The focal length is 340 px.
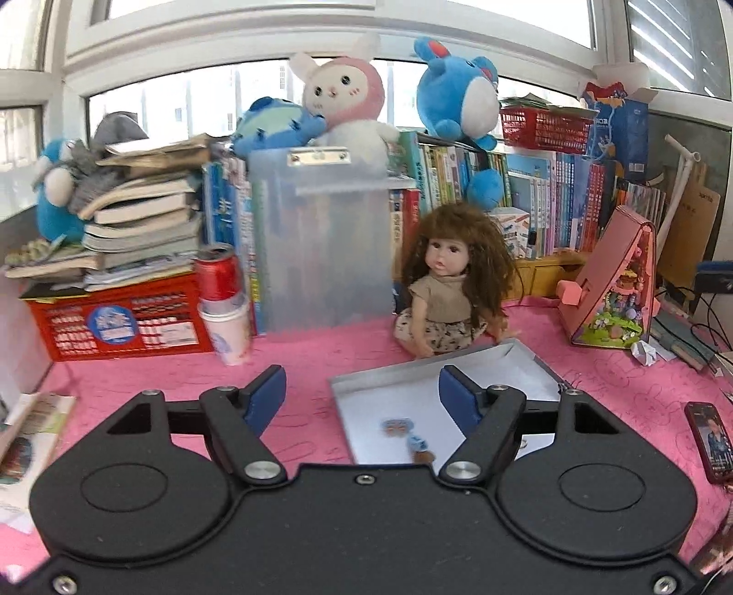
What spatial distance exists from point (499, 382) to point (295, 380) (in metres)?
0.30

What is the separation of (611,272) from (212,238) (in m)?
0.65

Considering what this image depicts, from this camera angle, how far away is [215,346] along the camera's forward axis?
0.49 meters

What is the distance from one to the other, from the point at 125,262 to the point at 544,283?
799mm

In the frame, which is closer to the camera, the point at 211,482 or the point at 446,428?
the point at 211,482

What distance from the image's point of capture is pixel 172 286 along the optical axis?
1.547 feet

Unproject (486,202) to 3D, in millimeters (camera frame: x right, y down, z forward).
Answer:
(222, -159, 587)

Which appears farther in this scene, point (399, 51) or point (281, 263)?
point (399, 51)

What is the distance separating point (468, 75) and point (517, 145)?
225mm

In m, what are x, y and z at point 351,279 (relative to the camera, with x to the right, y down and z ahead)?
(-0.024, -0.015, 0.581)

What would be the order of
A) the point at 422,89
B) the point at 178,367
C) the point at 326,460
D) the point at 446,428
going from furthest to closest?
the point at 422,89
the point at 178,367
the point at 446,428
the point at 326,460

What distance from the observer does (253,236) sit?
515 mm

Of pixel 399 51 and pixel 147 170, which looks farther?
pixel 399 51

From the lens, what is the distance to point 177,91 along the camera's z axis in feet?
2.00

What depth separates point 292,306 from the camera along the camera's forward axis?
56.7 cm

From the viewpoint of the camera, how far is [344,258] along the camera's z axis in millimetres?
569

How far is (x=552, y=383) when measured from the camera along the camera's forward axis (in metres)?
0.43

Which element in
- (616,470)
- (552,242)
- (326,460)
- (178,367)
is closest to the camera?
(616,470)

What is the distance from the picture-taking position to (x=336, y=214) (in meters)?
0.54

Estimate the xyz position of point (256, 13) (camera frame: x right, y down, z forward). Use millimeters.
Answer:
(-215, -544, 483)

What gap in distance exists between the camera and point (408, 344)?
522mm

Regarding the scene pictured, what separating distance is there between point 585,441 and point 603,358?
58.4 cm

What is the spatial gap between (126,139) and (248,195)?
0.932 feet
